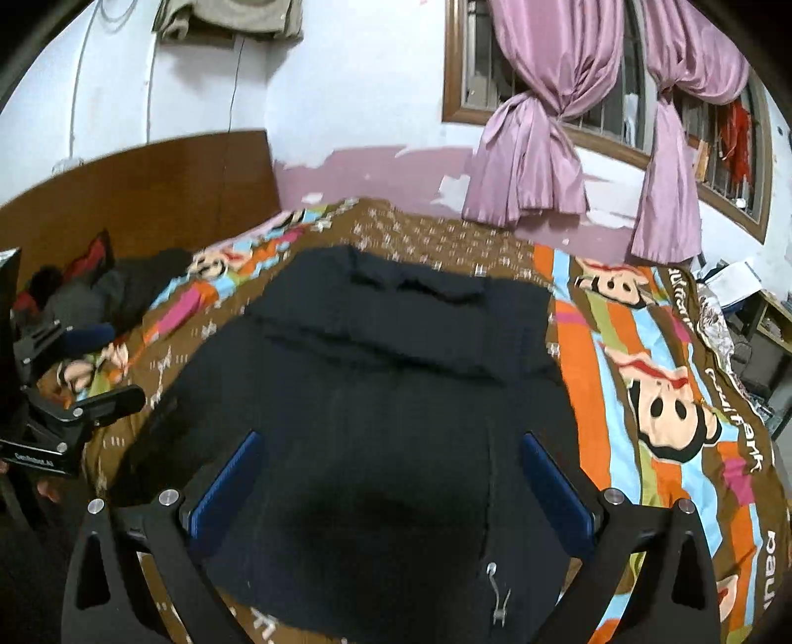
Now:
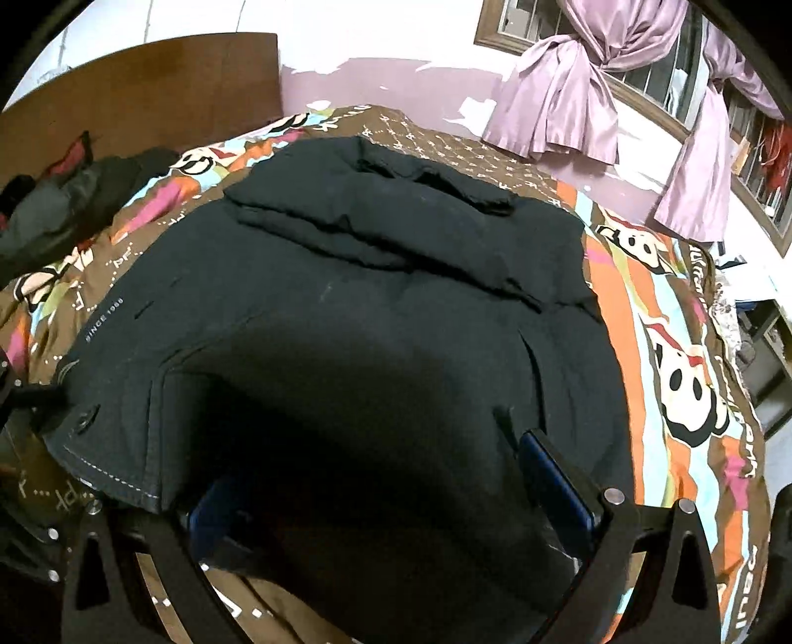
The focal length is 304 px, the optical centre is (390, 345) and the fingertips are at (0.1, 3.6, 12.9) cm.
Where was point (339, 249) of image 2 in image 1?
[343, 357]
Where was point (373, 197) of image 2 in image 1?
[367, 310]
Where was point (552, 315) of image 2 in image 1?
[517, 387]
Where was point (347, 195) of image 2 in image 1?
[345, 310]
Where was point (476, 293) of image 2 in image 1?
[452, 382]
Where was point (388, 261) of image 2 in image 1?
[382, 364]
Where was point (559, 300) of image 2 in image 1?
[523, 373]
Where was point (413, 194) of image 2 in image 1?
[398, 302]
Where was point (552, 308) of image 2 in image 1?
[517, 381]
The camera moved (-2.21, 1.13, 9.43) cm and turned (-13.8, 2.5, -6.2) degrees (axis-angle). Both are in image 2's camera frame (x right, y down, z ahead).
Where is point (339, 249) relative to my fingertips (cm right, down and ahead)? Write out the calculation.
In image 1: (343, 357)
Lens distortion: too large to triangulate
Estimated depth ≈ 29.6 cm
Right of the camera ≈ -5.2 cm
Down from the camera ≈ -9.7 cm
From the fingertips = (right, down, depth) - fingertips = (-5.2, -9.7, 29.6) - (0.1, 3.6, 12.9) = (-5.3, -13.3, 16.7) cm
Between the fingers? no
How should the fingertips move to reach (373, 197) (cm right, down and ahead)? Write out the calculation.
In image 1: (367, 310)
Lens distortion: too large to triangulate
Estimated depth ≈ 29.5 cm
Right of the camera ≈ -1.8 cm
Down from the camera ≈ -15.6 cm
From the fingertips = (right, down, depth) - fingertips = (-1.8, -15.6, 29.5) - (0.1, 3.6, 12.9) = (-1.9, -19.2, 16.6) cm
Between the fingers? no
